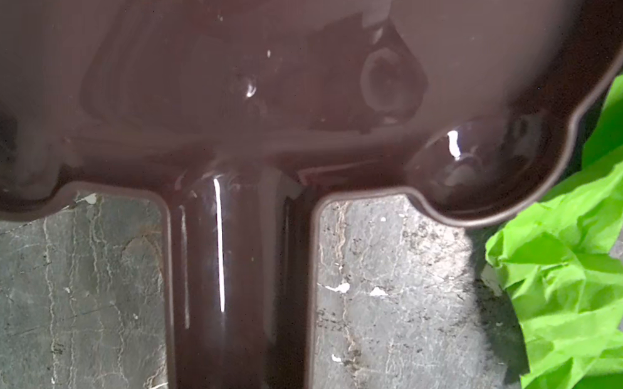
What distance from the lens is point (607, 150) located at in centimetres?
13.8

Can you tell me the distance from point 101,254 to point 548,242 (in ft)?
0.491

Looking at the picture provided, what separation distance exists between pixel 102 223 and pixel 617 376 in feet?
0.594

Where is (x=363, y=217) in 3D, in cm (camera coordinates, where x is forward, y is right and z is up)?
(14.7, 1.6, -0.7)

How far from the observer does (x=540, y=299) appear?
5.53 inches

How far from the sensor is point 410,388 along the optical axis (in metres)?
0.170

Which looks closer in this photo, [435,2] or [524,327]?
[435,2]

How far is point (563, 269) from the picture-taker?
14.1 cm

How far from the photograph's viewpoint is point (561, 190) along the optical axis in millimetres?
144

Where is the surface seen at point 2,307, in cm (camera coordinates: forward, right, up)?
(14.8, -12.2, -4.2)

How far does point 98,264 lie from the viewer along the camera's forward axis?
0.477 feet

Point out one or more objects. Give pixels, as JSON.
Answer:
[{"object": "dustpan", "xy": [97, 29]}]

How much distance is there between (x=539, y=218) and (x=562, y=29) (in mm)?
66

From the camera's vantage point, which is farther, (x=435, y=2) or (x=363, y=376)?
(x=363, y=376)

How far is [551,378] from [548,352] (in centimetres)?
1.4

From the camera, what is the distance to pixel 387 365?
0.545 ft

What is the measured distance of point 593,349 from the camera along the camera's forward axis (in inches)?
5.59
